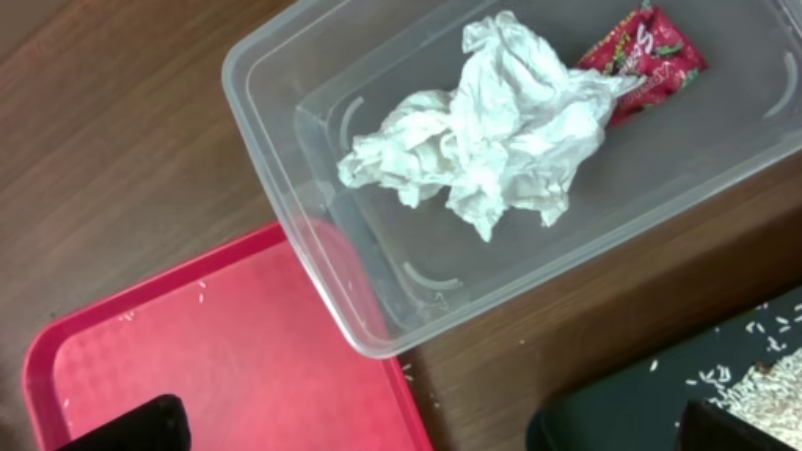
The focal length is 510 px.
Pointing the fingers straight at the red wrapper calls for a shift of 12.7 cm right and 4.5 cm up.
From the end effector fingertips to the white tissue it is 23.2 cm.
In camera coordinates, the red wrapper has a depth of 30.7 cm.
